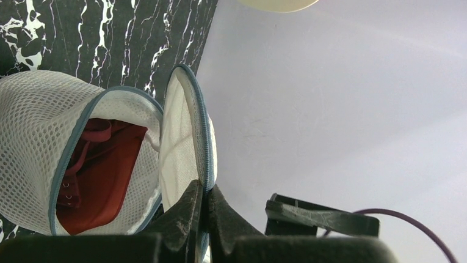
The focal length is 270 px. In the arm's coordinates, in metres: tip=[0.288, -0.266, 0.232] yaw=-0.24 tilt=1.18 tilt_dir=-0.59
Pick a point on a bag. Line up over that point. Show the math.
Bag: pixel (21, 128)
Where the gripper would land: (184, 173)
Error right in the picture ≈ -0.013 m
Error up in the picture ≈ -0.026 m (measured parallel to the ground, though from here the point appears above the landing spot)
Picture right, in the arm's axes = (cos(yaw), sin(yaw)) = (cos(-0.24), sin(-0.24)) = (0.971, -0.238)
Picture up, in the arm's axes = (-sin(yaw), cos(yaw)) = (0.238, 0.971)
Move = error right × picture right + error up × picture up = -0.013 × (0.971, -0.238) + (-0.026) × (0.238, 0.971) = (-0.019, -0.022) m
Target = tip + move = (0.288, -0.266) + (-0.019, -0.022) = (0.269, -0.288) m
Length of the move = √((-0.019)² + (-0.022)²) = 0.029 m
Lined up before the move (within 0.02 m)? 0.029 ≥ 0.02, so no
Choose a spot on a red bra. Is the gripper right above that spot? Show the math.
Red bra: pixel (100, 166)
Where the gripper would land: (184, 173)
Error right in the picture ≈ -0.004 m
Error up in the picture ≈ -0.114 m (measured parallel to the ground, though from here the point appears above the landing spot)
Picture right, in the arm's axes = (cos(yaw), sin(yaw)) = (cos(-0.24), sin(-0.24)) = (0.971, -0.238)
Picture up, in the arm's axes = (-sin(yaw), cos(yaw)) = (0.238, 0.971)
Move = error right × picture right + error up × picture up = -0.004 × (0.971, -0.238) + (-0.114) × (0.238, 0.971) = (-0.031, -0.110) m
Target = tip + move = (0.288, -0.266) + (-0.031, -0.110) = (0.257, -0.376) m
Length of the move = √((-0.031)² + (-0.110)²) = 0.114 m
Lined up (within 0.02 m)? 0.114 ≥ 0.02, so no
